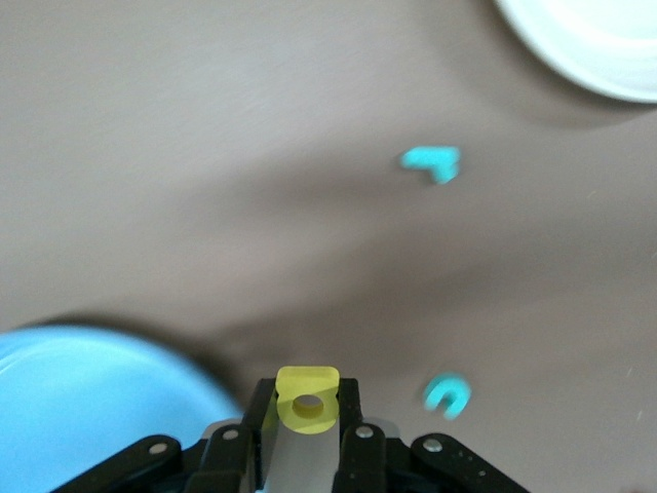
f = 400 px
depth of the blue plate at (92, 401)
I'd say 22.3 centimeters.
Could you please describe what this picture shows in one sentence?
A black gripper holds a small yellow piece with a round hole above a greyish surface, where two small turquoise pieces lie between a partly visible blue round dish and a partly visible white one.
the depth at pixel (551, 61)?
The depth is 18.6 centimeters.
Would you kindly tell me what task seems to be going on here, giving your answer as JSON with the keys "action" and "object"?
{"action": "picking up or moving", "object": "small yellow piece with a round hole"}
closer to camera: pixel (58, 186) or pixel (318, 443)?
pixel (58, 186)
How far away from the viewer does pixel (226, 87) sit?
Depth: 19.4 centimeters.
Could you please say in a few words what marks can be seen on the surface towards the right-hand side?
A few tiny pale specks or scratches.
